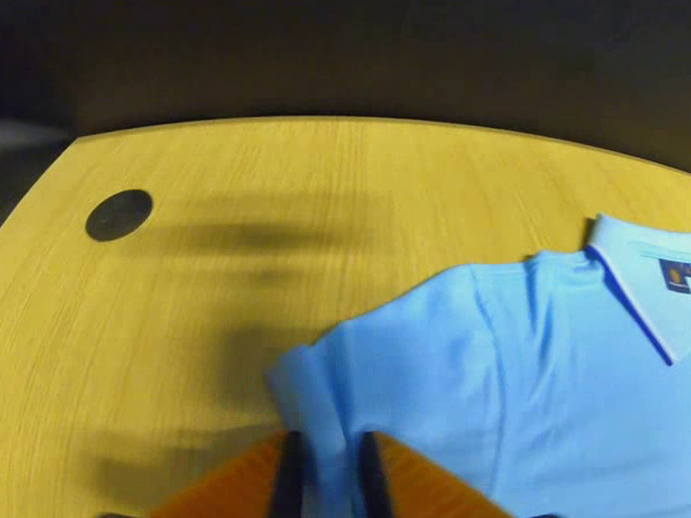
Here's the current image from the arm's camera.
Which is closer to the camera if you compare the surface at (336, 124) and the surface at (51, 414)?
The surface at (51, 414).
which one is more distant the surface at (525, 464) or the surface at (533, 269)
The surface at (533, 269).
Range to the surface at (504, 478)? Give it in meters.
0.121 meters.
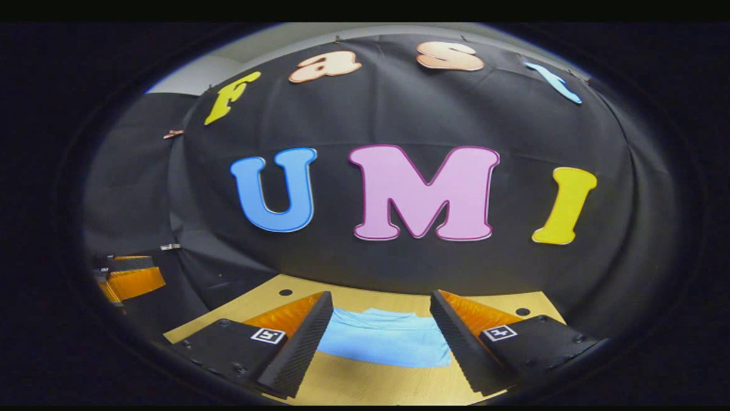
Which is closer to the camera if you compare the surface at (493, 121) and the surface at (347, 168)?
The surface at (493, 121).
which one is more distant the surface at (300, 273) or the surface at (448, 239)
The surface at (300, 273).
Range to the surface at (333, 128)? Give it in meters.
0.375 meters.
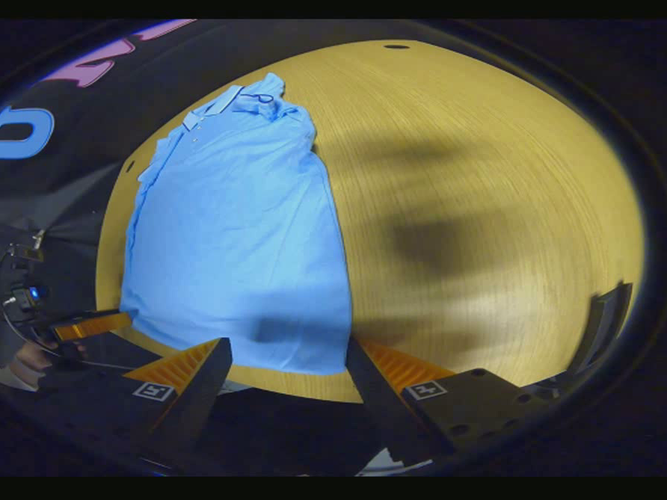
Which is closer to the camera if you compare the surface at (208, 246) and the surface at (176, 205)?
The surface at (208, 246).
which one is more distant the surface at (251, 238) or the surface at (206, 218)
The surface at (206, 218).
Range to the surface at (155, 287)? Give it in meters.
0.287 meters.
